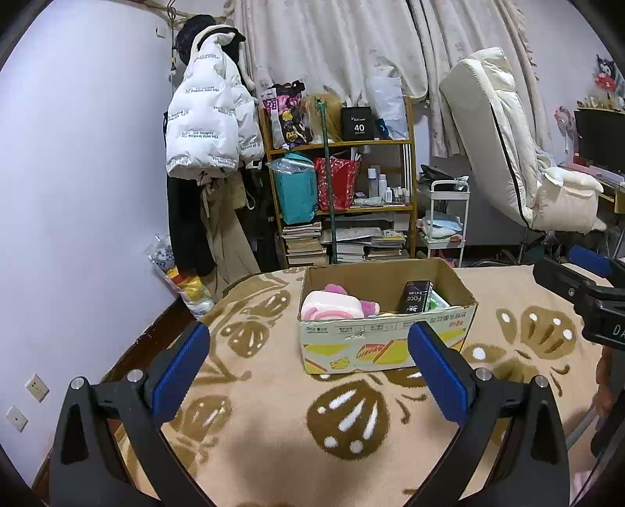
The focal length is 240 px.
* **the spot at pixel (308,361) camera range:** 0.312 m
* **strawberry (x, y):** no strawberry in view
